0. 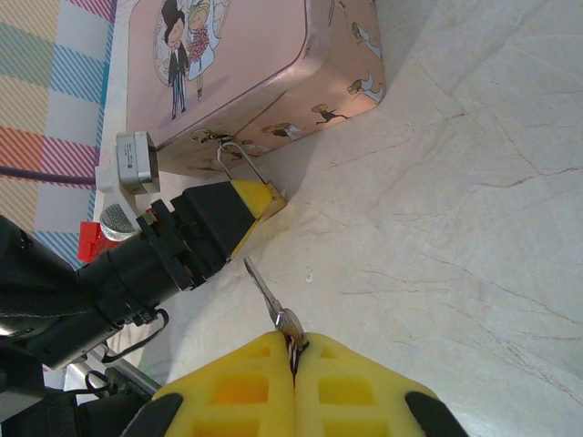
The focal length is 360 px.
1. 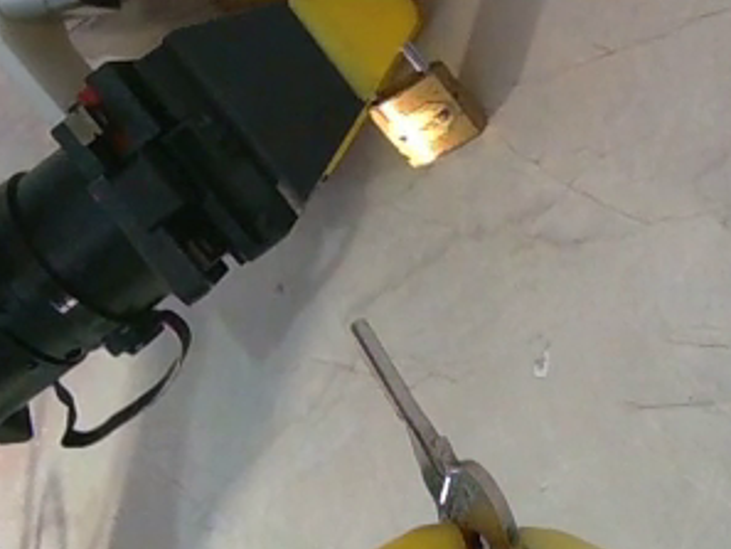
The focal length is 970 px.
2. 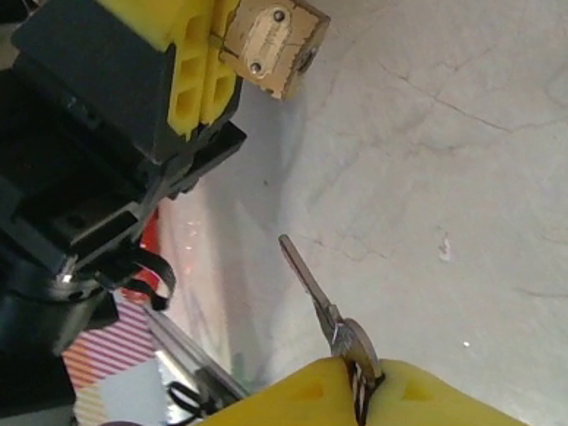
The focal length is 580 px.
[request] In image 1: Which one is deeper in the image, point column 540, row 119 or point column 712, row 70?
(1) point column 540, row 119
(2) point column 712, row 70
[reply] (1) point column 540, row 119
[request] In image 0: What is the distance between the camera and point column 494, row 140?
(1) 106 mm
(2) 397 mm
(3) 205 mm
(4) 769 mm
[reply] (3) 205 mm
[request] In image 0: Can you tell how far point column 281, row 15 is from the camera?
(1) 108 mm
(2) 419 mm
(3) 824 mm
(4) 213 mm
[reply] (4) 213 mm
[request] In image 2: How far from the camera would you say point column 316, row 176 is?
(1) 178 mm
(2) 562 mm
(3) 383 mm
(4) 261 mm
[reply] (4) 261 mm
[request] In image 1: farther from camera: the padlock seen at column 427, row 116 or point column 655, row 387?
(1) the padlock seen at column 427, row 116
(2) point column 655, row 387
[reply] (1) the padlock seen at column 427, row 116
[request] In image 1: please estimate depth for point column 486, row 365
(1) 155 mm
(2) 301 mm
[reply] (2) 301 mm
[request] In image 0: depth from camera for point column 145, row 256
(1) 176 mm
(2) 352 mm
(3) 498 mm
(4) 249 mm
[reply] (4) 249 mm
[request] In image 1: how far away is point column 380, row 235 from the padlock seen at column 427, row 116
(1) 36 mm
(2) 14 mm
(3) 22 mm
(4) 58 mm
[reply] (4) 58 mm
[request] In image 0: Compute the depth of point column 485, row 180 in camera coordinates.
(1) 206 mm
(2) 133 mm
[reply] (1) 206 mm
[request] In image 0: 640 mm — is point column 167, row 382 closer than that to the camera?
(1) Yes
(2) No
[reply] (1) Yes
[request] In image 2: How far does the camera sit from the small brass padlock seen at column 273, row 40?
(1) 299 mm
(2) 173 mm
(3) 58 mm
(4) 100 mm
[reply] (2) 173 mm
